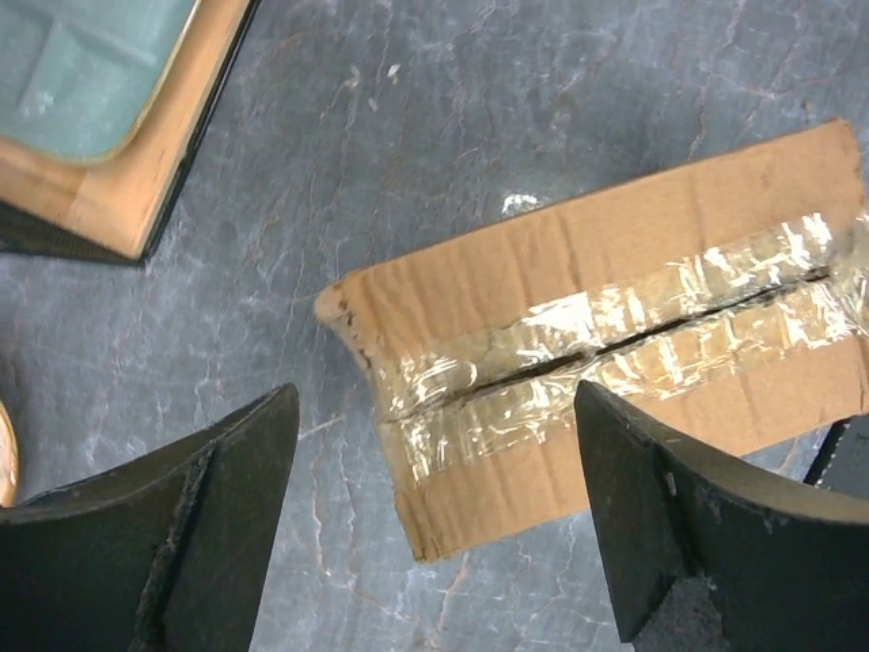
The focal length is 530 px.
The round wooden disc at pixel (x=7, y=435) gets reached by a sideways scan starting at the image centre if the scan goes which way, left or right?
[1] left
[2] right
[1]
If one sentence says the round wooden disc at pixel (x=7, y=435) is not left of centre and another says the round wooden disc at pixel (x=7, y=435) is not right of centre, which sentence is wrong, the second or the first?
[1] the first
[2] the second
[1]
